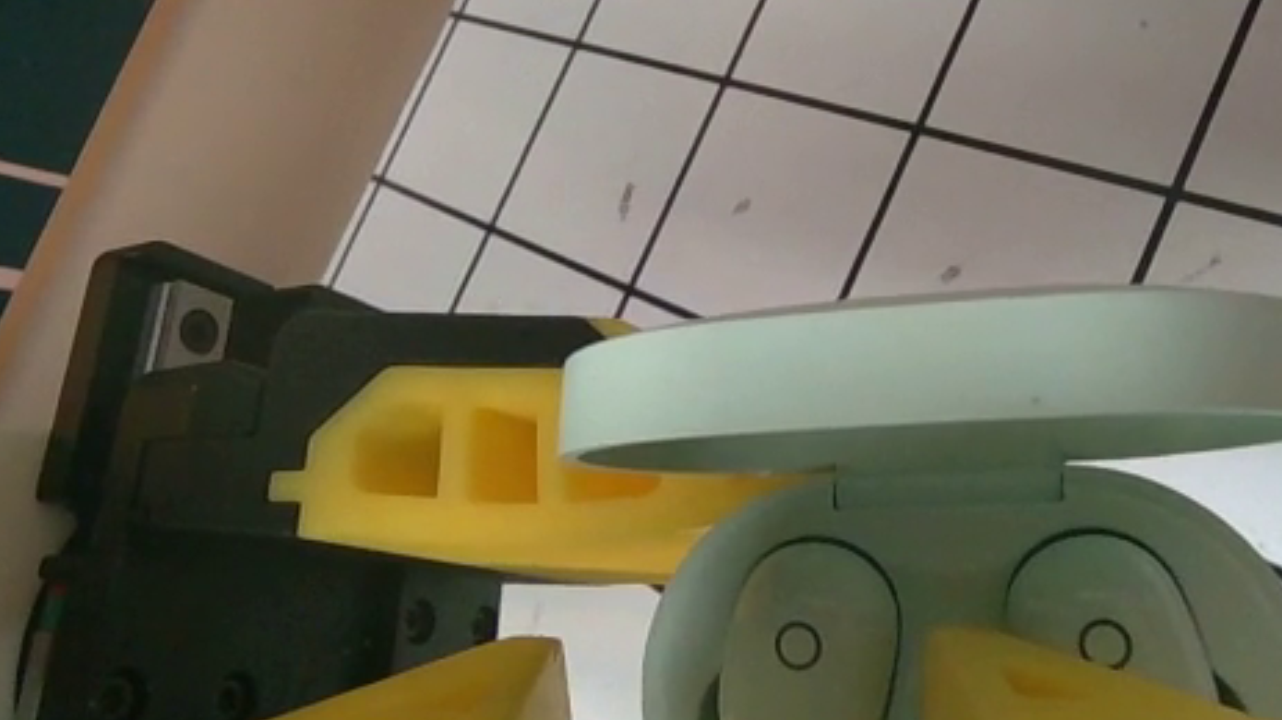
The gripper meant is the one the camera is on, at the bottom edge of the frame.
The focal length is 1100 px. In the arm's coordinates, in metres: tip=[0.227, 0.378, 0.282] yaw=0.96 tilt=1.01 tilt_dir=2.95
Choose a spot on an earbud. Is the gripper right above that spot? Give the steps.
Earbud: at (809, 660)
Spot straight below the gripper: (776, 692)
Offset right in the image ≈ 0.003 m
Offset up in the image ≈ 0.002 m
Image right, in the arm's axes = (cos(yaw), sin(yaw)) = (cos(0.96), sin(0.96)) = (0.574, 0.819)
Image up, in the arm's axes = (-sin(yaw), cos(yaw)) = (-0.819, 0.574)
Move = offset right × image right + offset up × image up = 0.003 × (0.574, 0.819) + 0.002 × (-0.819, 0.574) = (0.000, 0.004) m
Goal = tip + move = (0.227, 0.378) + (0.000, 0.004) = (0.227, 0.382) m
Distance to move = √(0.000² + 0.004²) = 0.004 m
Lined up (within 0.02 m)? 0.004 < 0.02, so yes
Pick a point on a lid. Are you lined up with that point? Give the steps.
Lid: at (1056, 372)
Spot straight below the gripper: (776, 692)
Offset right in the image ≈ 0.036 m
Offset up in the image ≈ 0.015 m
Image right, in the arm's axes = (cos(yaw), sin(yaw)) = (cos(0.96), sin(0.96)) = (0.574, 0.819)
Image up, in the arm's axes = (-sin(yaw), cos(yaw)) = (-0.819, 0.574)
Move = offset right × image right + offset up × image up = 0.036 × (0.574, 0.819) + 0.015 × (-0.819, 0.574) = (0.008, 0.038) m
Goal = tip + move = (0.227, 0.378) + (0.008, 0.038) = (0.235, 0.416) m
Distance to move = √(0.008² + 0.038²) = 0.039 m
Lined up (within 0.02 m)? 0.039 ≥ 0.02, so no
